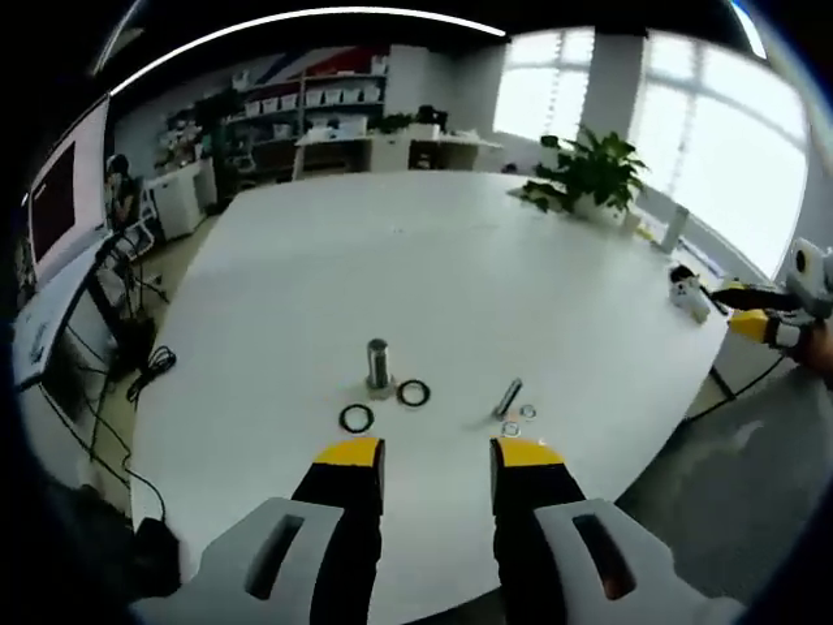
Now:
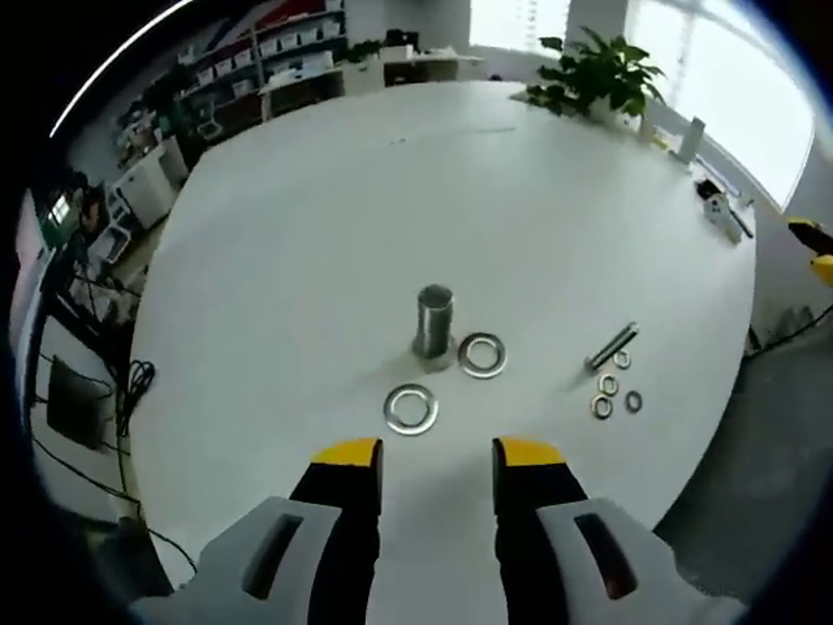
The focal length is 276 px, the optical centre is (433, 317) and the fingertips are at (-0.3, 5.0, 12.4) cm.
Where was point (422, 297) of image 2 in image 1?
[371, 346]
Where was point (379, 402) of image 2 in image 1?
[336, 413]
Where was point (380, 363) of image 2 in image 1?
[339, 388]
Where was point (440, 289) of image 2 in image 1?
[383, 341]
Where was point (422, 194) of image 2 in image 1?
[403, 277]
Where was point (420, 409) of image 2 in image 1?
[363, 421]
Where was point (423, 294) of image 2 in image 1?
[372, 344]
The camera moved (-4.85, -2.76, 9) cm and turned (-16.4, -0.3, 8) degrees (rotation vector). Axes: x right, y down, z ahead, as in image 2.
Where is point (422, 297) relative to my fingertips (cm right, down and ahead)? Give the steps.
Match in image 1: (371, 346)
Lens distortion: small
With the camera's turn undone = (371, 346) rotated by (16.4, 0.3, -8) degrees = (371, 275)
Disparity in x = 371 - 422 = -51 px
Pixels from centre = 371 - 433 = -62 px
Depth = (focal length * move right - pixels from centre * move ahead) / disparity = (276 * (-4.85) - (-62) * 9) / (-51) = (-1338.6 - (-558)) / (-51) = -780.6 / (-51) = 15.3 cm
Right of the camera = (x - centre x) * depth / focal length = (422 - 433) * 15.3 / 276 = -0.6 cm
Down from the camera = (y - centre y) * depth / focal length = (297 - 317) * 15.3 / 276 = -1.1 cm
From the fingertips = (right, down, depth) - fingertips = (-0.6, -1.1, 15.3) - (-0.3, 5.0, 12.4) = (-0.3, -6.1, 2.9) cm
Between the fingers? no
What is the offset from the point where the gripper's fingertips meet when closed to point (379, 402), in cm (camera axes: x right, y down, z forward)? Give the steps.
Match in image 1: (336, 413)
Lens distortion: too large to triangulate
Estimated depth: about 18.0 cm
Right of the camera: about -3.7 cm
Down from the camera: about 5.9 cm
From the fingertips = (right, down, depth) - fingertips = (-3.7, 5.9, 18.0) - (-0.3, 5.0, 12.4) = (-3.4, 0.9, 5.6) cm
Between the fingers? no
